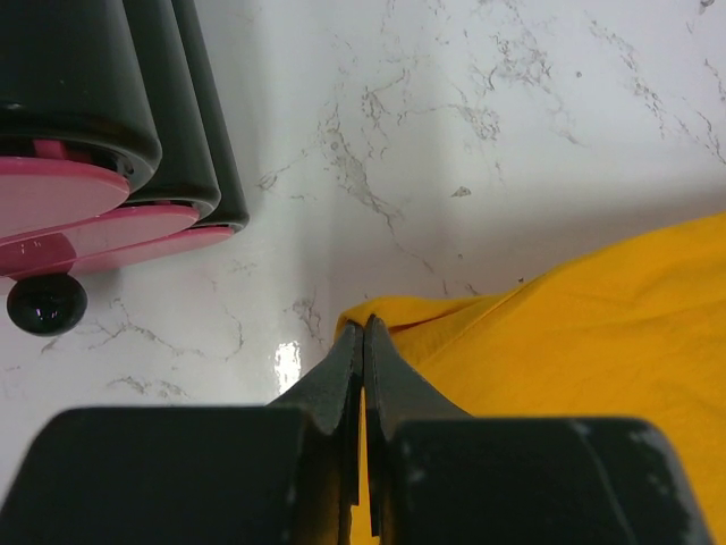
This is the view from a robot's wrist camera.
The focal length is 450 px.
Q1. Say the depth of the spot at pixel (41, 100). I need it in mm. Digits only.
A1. 76

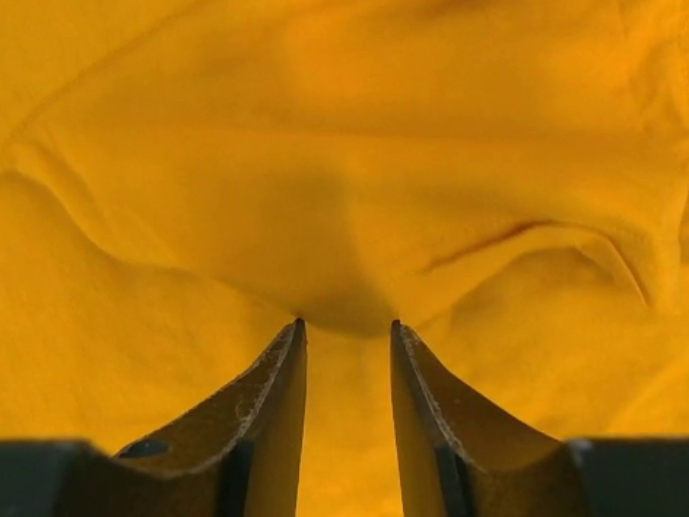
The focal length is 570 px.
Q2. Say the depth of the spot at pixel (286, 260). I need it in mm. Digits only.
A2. 160

